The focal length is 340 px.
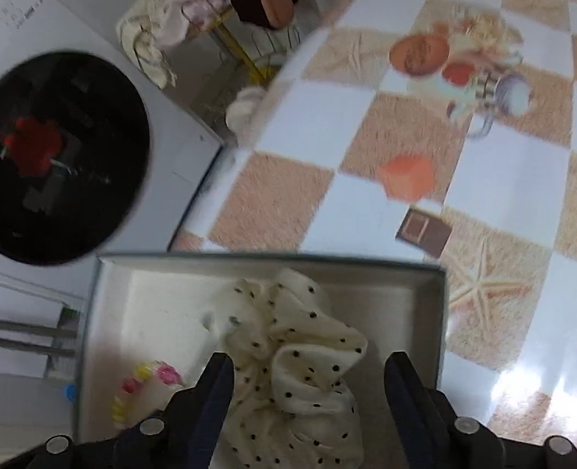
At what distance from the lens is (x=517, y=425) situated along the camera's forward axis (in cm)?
10.9

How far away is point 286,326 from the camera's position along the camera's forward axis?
0.126 meters

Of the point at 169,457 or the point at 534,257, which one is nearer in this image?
the point at 169,457

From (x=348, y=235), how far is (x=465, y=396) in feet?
0.329

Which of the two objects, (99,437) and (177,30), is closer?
(99,437)

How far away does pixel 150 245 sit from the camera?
0.926m

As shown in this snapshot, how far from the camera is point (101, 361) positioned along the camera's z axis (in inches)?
7.83

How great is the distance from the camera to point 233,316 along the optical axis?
128 millimetres

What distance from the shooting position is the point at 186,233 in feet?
0.744

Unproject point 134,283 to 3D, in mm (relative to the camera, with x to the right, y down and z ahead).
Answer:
(-113, 33, 228)

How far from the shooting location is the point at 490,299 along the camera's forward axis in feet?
0.448

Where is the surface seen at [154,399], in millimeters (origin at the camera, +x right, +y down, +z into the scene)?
(-86, 102, 184)

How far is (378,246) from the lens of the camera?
6.61 inches

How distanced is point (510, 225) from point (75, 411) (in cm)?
28.8

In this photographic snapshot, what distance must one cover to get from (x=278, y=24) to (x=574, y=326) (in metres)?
0.686

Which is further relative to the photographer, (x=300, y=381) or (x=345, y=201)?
(x=345, y=201)

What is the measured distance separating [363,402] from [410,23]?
265 mm

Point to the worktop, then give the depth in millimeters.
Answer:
(510, 175), 152 millimeters
